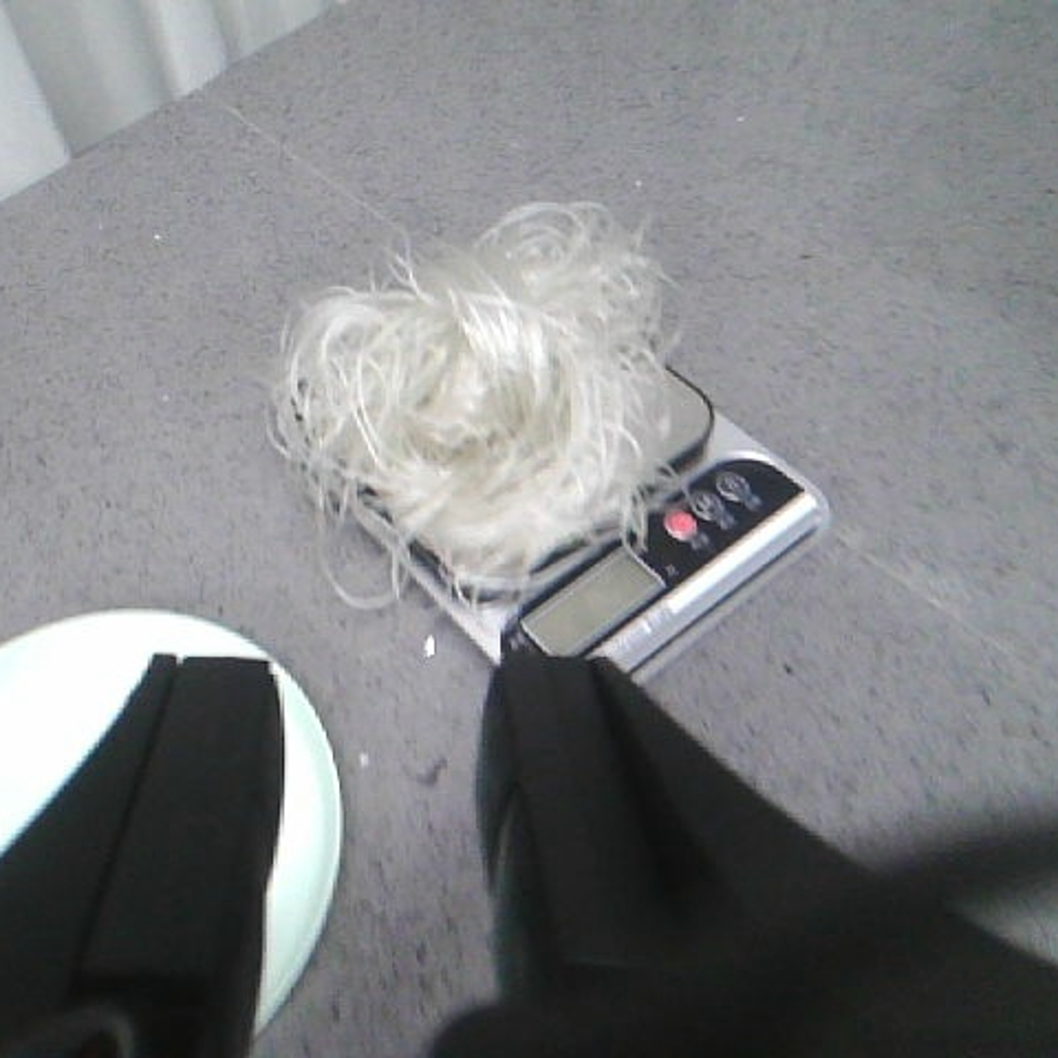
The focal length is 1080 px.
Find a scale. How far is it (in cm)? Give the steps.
Position in the image: (624, 600)
Edges: (482, 645), (767, 449)
Apparent size = √((767 − 482)² + (645 − 449)²) = 346 px
True size ≈ 14.6 cm
Depth = focal length × true size / apparent size = 1080 × 14.6 / 346 = 45.6 cm
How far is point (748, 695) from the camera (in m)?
0.412
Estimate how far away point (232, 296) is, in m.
0.580
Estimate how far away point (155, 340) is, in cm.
56.7
